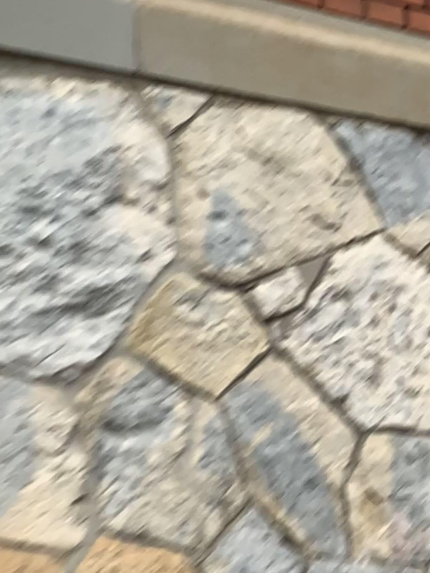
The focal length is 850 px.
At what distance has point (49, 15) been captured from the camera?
1703 millimetres

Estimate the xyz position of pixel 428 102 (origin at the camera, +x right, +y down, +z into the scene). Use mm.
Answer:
(533, -459, 2129)

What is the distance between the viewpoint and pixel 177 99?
1.81m

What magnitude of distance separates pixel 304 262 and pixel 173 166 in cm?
36

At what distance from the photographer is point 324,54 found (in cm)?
201

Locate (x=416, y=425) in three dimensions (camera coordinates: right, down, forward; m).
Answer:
(0.46, 0.32, 1.95)

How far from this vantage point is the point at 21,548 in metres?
1.51

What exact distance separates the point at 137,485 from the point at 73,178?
2.00 feet

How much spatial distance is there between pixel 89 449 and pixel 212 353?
0.32 metres

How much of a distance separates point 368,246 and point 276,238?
248 mm

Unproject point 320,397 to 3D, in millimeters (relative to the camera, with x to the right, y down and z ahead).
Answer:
(230, 241, 1849)

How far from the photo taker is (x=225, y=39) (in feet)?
6.23

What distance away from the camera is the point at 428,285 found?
203 centimetres

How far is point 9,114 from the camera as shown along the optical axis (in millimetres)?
1644

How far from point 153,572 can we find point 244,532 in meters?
0.21

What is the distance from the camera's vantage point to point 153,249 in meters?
1.72

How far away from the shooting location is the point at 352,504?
184 centimetres
